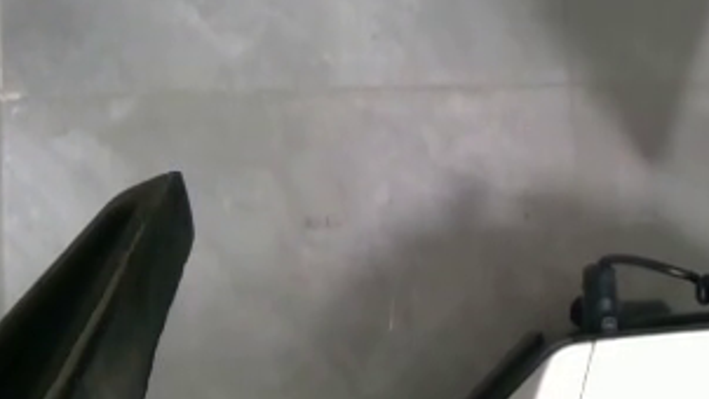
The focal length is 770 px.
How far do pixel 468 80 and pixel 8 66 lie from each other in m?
0.44

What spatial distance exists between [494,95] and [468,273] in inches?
6.91

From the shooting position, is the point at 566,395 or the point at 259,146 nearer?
the point at 566,395

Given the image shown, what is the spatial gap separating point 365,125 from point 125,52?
0.24 m

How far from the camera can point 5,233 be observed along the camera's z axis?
0.76 meters

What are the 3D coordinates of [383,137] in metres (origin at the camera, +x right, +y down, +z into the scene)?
(0.030, -0.059, 0.747)

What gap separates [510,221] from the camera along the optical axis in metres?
0.74

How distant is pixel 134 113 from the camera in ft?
2.48

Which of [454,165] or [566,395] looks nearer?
[566,395]

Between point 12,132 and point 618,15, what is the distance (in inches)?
23.34

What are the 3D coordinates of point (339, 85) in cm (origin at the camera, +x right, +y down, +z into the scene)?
(-1.3, -10.9, 74.9)

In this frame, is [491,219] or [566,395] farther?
[491,219]

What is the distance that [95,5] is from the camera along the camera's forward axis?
0.76m

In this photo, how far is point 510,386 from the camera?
50.8 cm

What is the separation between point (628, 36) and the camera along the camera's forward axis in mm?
742

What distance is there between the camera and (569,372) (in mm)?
493

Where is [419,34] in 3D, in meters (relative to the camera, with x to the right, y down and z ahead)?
(0.064, -0.159, 0.746)

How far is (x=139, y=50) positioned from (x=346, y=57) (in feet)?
0.64

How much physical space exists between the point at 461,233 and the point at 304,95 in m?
0.20

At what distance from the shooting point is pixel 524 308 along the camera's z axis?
0.74 metres

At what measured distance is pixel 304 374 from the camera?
74.1cm
